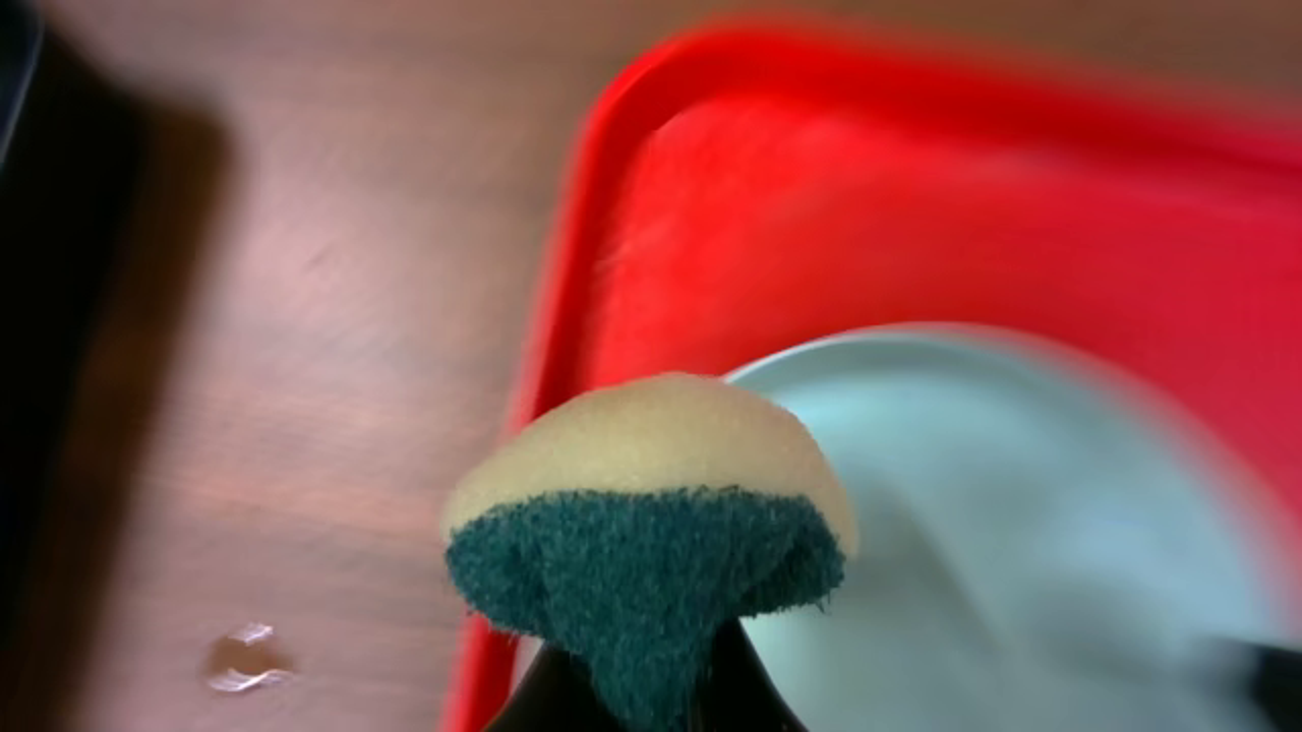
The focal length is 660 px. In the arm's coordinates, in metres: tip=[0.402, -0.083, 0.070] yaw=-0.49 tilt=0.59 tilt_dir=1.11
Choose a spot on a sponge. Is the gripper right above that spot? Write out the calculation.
Sponge: pixel (645, 539)
Where the gripper would land: (645, 602)
Offset right in the image ≈ 0.000 m
Offset up in the image ≈ 0.013 m
Image right, in the arm's axes = (cos(yaw), sin(yaw)) = (cos(-0.49), sin(-0.49)) = (0.882, -0.471)
Image up, in the arm's axes = (-sin(yaw), cos(yaw)) = (0.471, 0.882)
Move = offset right · image right + offset up · image up = 0.000 · (0.882, -0.471) + 0.013 · (0.471, 0.882) = (0.006, 0.011) m
Goal = tip + move = (0.402, -0.083) + (0.006, 0.011) = (0.408, -0.072) m
Distance to move = √(0.006² + 0.011²) = 0.013 m
Lined up (within 0.02 m)? 0.013 < 0.02, so yes
